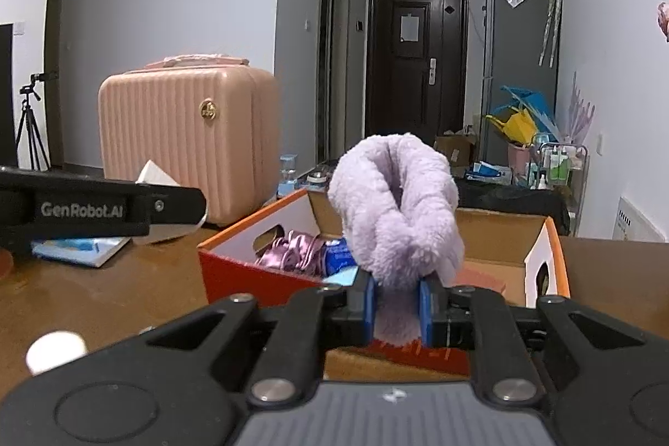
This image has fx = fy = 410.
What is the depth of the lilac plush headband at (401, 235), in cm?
13.5
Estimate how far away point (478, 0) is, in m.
4.451
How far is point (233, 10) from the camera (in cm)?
270.9
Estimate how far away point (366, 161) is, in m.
0.164
